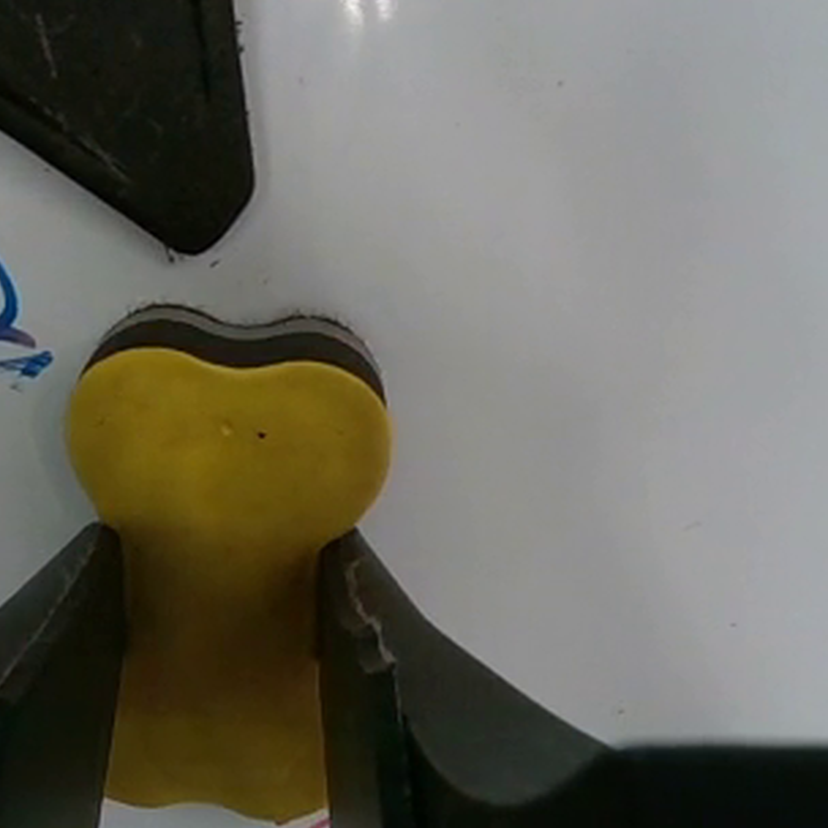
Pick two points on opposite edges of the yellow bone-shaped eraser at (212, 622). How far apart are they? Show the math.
Real span: about 6.7 cm
Opposite edges: (198, 803), (237, 326)
Apparent span = sqrt((237 - 198)^2 + (803 - 326)^2) = 479 px
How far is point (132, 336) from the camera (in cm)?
13.1
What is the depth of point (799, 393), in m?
0.162
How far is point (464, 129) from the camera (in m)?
0.137
